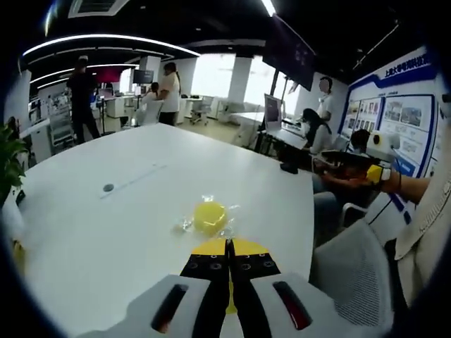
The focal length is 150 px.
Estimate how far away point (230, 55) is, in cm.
419.9
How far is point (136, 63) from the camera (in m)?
4.66
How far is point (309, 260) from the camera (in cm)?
27.7
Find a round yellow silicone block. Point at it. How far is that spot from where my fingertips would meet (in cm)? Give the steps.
Where the fingertips would meet: at (225, 226), depth ≈ 12.4 cm
Round yellow silicone block: at (210, 215), depth ≈ 32.9 cm
Ahead = object depth − fingertip depth = 32.9 − 12.4 = 20.5 cm
Right of the fingertips ≈ -3.8 cm
Down from the fingertips ≈ 5.7 cm
Distance = √(ahead² + right² + down²) = √(20.5² + (-3.8)² + 5.7²) = 21.6 cm
